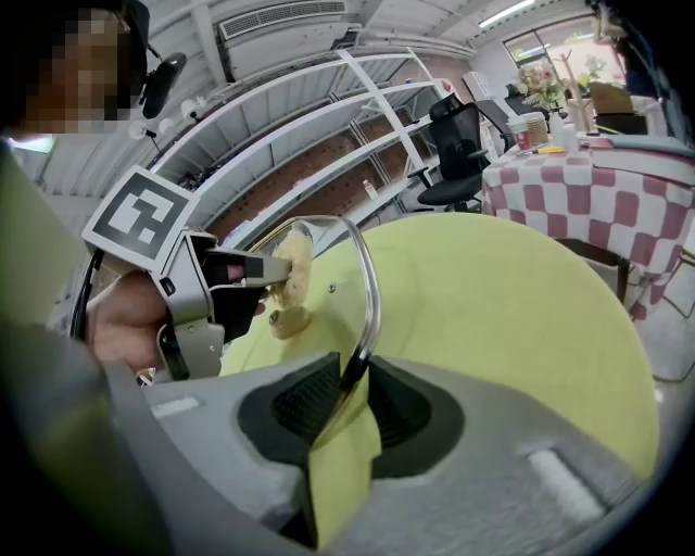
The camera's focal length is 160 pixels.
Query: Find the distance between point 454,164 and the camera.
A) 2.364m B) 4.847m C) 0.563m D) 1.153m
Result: D)
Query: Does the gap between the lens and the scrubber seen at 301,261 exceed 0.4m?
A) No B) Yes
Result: A)
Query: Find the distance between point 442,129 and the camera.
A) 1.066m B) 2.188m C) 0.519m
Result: A)
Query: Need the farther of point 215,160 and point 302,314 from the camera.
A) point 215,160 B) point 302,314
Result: A)
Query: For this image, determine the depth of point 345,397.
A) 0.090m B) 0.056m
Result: A)
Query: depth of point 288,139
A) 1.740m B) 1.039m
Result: B)
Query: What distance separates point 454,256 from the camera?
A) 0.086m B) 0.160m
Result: B)
